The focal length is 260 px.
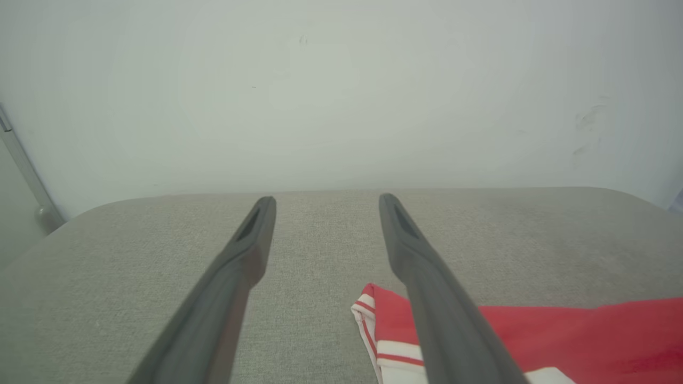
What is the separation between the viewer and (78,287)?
0.908 feet

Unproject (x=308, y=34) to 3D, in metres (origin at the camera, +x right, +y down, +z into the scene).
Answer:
(-0.063, -0.297, 0.523)

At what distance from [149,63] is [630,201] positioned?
999mm

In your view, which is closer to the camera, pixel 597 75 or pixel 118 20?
pixel 118 20

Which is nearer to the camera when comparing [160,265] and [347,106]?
[160,265]

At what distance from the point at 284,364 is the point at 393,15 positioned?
595 mm

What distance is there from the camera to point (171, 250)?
1.085ft

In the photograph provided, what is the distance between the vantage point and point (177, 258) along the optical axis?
12.51 inches

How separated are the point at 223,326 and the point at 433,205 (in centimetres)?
42.6

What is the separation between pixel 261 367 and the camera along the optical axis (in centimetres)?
21.1

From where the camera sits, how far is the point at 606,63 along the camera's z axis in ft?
1.979

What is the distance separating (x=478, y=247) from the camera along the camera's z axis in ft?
1.125

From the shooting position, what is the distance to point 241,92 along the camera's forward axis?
22.17 inches

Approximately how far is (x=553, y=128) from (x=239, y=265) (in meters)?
0.853

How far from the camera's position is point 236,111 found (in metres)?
0.581

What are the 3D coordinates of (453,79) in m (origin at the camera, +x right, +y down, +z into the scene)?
(0.257, -0.233, 0.589)

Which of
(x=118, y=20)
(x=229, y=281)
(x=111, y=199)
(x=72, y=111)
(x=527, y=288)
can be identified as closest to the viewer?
(x=229, y=281)

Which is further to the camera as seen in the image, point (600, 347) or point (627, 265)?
point (627, 265)

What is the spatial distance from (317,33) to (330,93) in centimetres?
11.8

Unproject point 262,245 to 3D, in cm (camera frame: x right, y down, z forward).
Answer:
(-2.4, 2.0, 8.2)

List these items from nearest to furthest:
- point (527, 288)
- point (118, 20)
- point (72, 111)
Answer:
point (527, 288) < point (118, 20) < point (72, 111)

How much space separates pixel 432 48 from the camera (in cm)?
55.5

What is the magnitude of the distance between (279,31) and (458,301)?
581mm
